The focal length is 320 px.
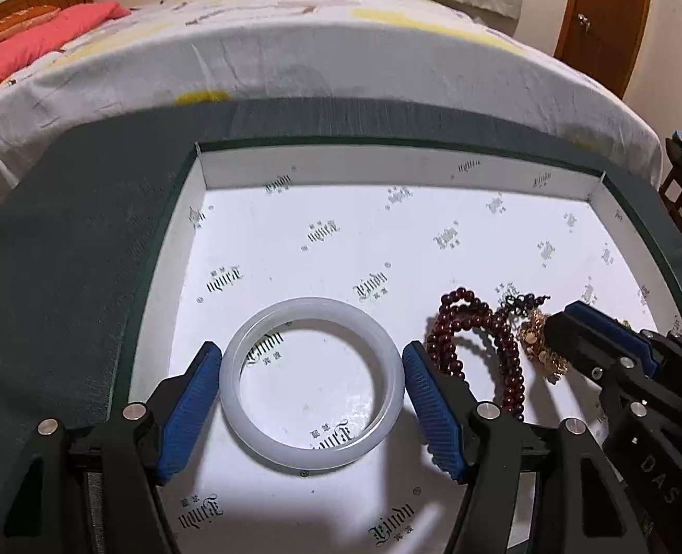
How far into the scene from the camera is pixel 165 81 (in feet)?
1.02

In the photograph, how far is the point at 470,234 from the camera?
18.5 centimetres

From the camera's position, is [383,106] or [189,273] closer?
[189,273]

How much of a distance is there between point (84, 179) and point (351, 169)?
0.745 feet

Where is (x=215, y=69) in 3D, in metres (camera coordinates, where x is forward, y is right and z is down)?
(0.314, -0.149, -0.255)

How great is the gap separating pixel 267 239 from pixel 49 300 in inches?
5.48

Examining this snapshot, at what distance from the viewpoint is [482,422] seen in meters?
0.07

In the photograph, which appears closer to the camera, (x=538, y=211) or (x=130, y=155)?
(x=538, y=211)

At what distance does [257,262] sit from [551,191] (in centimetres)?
23.4

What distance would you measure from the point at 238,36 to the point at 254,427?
40.3cm

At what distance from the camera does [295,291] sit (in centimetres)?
15.1

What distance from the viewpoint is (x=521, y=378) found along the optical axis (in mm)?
123

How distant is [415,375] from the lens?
0.354 feet

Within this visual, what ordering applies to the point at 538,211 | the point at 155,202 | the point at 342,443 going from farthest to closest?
the point at 538,211
the point at 155,202
the point at 342,443

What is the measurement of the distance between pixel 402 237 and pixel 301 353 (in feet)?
0.28

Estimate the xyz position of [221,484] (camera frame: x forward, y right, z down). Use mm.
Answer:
(97, -43, 79)

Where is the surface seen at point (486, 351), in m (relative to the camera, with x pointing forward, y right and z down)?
(0.140, 0.070, 0.035)

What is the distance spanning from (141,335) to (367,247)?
0.12 meters

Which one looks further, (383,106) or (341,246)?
(383,106)

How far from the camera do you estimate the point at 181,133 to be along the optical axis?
0.26 meters

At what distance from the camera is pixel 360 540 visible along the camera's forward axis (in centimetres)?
8.9

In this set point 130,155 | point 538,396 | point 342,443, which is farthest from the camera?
point 130,155

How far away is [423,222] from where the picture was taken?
0.19 metres
